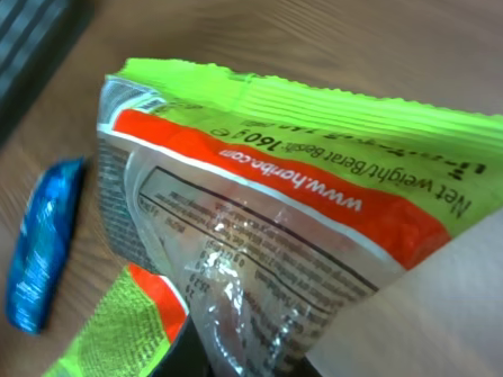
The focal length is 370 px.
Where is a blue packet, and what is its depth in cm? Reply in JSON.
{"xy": [47, 225], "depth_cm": 37.8}
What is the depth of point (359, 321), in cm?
26.8
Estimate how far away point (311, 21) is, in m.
0.342
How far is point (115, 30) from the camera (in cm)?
44.9
